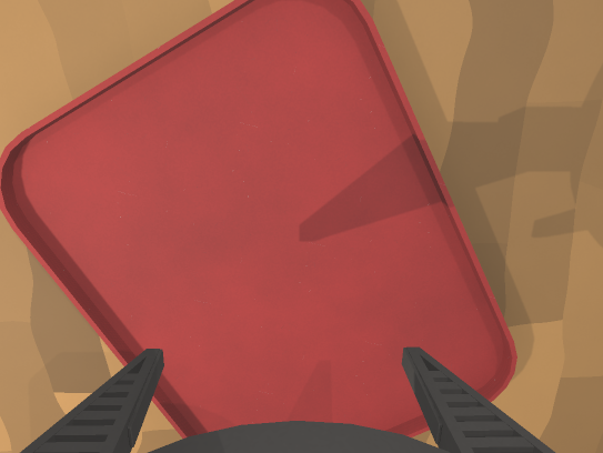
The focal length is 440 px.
Tell me the distance from the viewpoint to the tray at (261,220). I need it in centimeters. Round it. Tell me briefly.
Answer:
18cm or so.
Answer this for the image: point (110,289) closer to the camera than point (48,81)? Return a boolean.
Answer:
False
Compare the depth of point (373,355) and point (245,144); which is closer to the camera? Tell me briefly.
Answer:
Point (245,144), I think.
What's the as-the-crow-flies distance from the tray at (261,220) to point (245,144), in centimeters? Round it. Tell me briefly.
Answer:
Approximately 3cm.
Depth of point (470,49) from the viewer, in centimeters? Round it. Tell me briefly.
Answer:
Point (470,49) sits about 16cm away.
